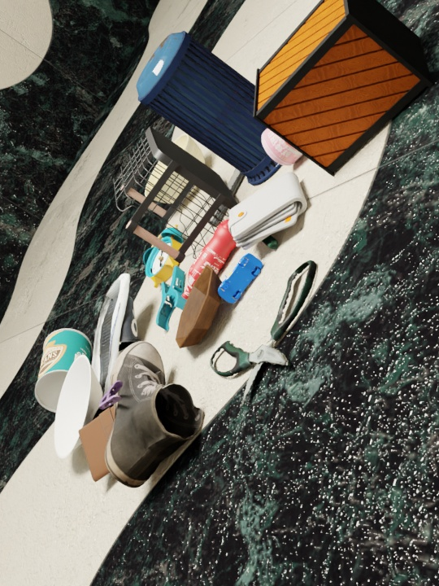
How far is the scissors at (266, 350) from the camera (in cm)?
93.3
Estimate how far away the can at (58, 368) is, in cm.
145.3
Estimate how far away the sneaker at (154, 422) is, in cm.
102.0
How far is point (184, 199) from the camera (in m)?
1.22
